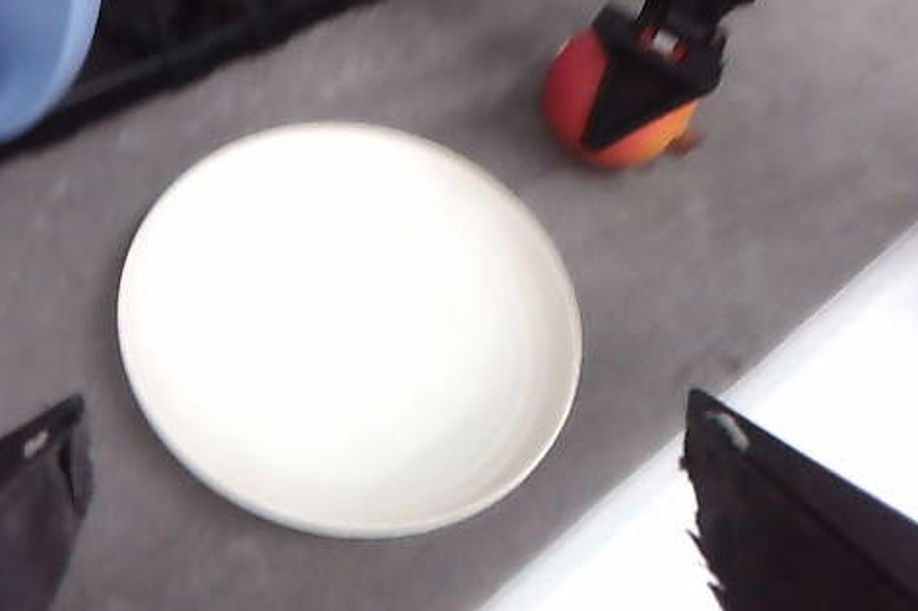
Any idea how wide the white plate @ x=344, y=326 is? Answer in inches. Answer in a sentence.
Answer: The breadth of the white plate @ x=344, y=326 is about 8.1 inches.
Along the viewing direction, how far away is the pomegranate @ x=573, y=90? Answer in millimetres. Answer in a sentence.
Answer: Relative to the camera, the pomegranate @ x=573, y=90 sits at a depth of 472 millimetres.
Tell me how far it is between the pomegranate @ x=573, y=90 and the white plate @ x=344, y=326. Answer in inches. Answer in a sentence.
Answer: As the crow flies, the pomegranate @ x=573, y=90 to the white plate @ x=344, y=326 is 7.1 inches.
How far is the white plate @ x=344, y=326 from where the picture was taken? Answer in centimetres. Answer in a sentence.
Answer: From where the picture was taken, the white plate @ x=344, y=326 is about 40.8 centimetres away.
